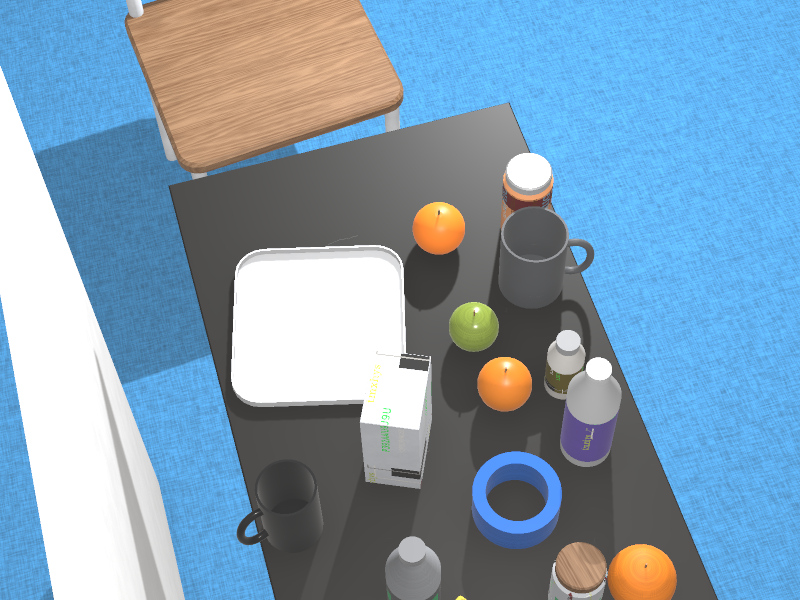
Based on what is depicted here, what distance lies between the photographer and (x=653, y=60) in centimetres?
342.5

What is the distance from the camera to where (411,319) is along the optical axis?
201.1 cm

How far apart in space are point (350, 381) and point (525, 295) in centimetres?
25.6

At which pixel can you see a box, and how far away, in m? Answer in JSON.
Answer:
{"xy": [396, 418], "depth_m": 1.750}

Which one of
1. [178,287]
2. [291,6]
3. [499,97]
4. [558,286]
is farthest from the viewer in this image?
[499,97]

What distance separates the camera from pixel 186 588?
9.165 feet

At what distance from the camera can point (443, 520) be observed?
6.100 ft

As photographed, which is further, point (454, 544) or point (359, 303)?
point (359, 303)

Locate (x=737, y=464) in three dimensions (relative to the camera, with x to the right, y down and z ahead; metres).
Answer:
(0.646, 0.315, 2.898)

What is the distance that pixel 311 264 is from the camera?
2056 millimetres

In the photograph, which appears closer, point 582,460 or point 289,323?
point 582,460

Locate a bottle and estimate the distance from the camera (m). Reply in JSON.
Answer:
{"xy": [563, 363], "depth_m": 1.872}

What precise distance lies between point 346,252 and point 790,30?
178.6 cm

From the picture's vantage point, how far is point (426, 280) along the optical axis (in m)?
2.042

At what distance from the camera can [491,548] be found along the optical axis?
183.9cm

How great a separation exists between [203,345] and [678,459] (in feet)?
3.180

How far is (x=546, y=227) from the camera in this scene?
1.991 meters

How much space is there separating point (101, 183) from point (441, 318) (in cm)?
147.9

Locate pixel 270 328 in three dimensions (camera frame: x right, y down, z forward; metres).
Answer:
(-0.171, 0.038, 2.005)
